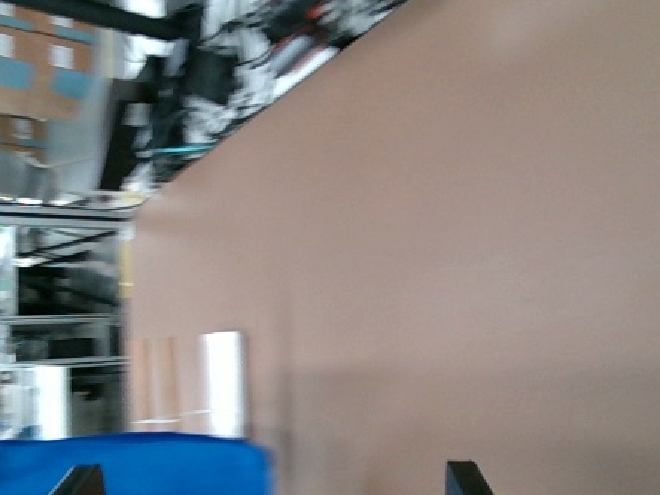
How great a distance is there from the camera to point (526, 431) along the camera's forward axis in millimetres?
467

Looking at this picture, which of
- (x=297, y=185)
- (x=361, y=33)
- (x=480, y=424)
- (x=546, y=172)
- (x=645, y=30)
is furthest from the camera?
(x=297, y=185)

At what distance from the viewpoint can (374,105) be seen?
648 millimetres

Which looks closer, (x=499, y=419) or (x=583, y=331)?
(x=583, y=331)

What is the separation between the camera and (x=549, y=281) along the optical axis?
459 mm

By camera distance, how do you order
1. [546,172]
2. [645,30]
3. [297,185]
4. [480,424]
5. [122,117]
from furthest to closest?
1. [122,117]
2. [297,185]
3. [480,424]
4. [546,172]
5. [645,30]

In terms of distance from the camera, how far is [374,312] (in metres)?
0.631

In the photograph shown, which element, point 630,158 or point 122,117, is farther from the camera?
point 122,117

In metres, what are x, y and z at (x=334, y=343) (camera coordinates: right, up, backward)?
(0.005, -0.115, -0.688)

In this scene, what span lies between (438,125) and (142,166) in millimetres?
902

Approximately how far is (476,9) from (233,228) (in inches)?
20.86

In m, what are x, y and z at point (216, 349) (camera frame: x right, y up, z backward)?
(-0.183, -0.165, -0.923)

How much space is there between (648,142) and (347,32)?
40.2 cm

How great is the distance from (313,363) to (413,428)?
0.185 m

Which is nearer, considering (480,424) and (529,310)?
(529,310)

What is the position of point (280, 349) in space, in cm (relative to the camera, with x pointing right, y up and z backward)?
(-6.8, -14.1, -79.0)

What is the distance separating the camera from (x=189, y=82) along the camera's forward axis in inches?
42.03

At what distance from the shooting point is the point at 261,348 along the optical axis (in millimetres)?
834

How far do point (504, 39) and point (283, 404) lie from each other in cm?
52.5

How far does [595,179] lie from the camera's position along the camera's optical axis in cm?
43.2

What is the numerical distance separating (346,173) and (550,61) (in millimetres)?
275

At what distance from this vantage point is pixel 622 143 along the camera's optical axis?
0.416 metres

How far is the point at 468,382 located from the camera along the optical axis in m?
0.520
